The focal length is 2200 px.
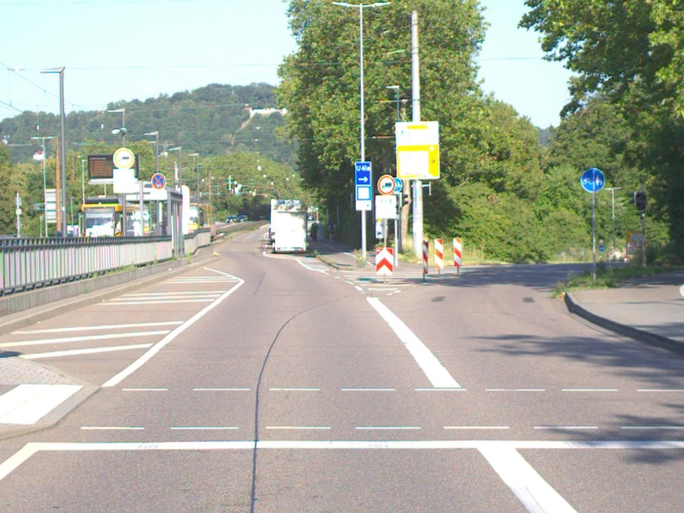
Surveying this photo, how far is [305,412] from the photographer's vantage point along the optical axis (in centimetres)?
1842

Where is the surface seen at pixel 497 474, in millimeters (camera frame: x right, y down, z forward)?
(977, 1358, 13787)

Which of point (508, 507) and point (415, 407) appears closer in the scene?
point (508, 507)

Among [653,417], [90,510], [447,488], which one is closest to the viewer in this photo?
[90,510]

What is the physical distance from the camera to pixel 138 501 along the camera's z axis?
12.5 meters

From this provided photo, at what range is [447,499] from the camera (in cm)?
1258

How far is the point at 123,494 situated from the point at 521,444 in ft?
12.7

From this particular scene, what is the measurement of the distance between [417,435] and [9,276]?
19789 mm

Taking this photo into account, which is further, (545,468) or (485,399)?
(485,399)

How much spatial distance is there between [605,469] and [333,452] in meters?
2.04

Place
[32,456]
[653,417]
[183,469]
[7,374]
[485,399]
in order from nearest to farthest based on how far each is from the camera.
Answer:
1. [183,469]
2. [32,456]
3. [653,417]
4. [485,399]
5. [7,374]

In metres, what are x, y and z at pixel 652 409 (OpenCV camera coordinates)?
(2.65, 1.29, 18.80)

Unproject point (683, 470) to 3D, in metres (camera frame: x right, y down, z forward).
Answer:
(2.19, 1.37, 14.14)

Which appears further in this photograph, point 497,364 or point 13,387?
point 497,364

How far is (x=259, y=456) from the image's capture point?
49.2 feet

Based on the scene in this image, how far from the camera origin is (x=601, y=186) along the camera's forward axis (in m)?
55.2

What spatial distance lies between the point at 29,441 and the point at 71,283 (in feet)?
87.9

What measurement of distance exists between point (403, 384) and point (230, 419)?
13.6 ft

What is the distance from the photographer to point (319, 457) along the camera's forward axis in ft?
49.1

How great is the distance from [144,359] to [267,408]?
729cm

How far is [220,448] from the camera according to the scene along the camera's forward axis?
15.5 meters

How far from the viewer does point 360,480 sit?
44.3 ft

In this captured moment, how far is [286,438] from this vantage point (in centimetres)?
1617
